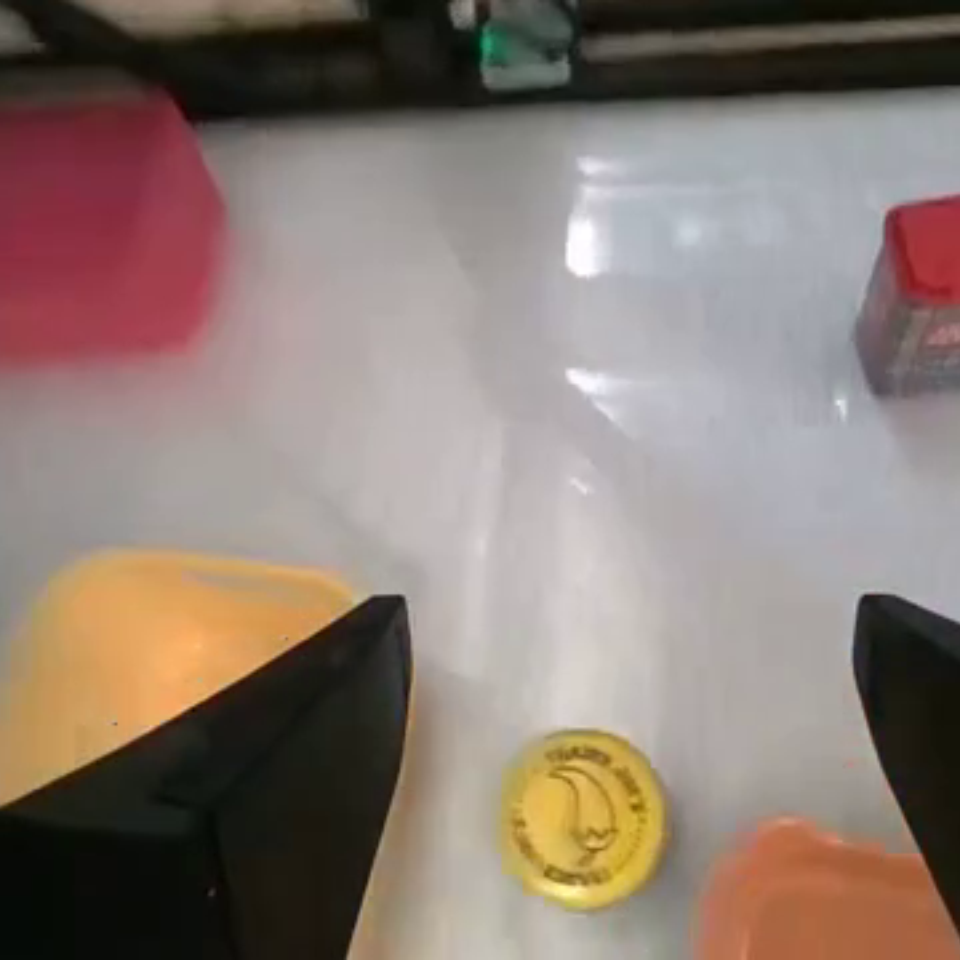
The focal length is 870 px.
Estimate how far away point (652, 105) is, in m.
0.50
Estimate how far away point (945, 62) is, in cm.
46.4
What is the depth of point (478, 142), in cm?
51.3
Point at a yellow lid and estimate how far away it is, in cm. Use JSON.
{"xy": [585, 812], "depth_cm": 26.2}
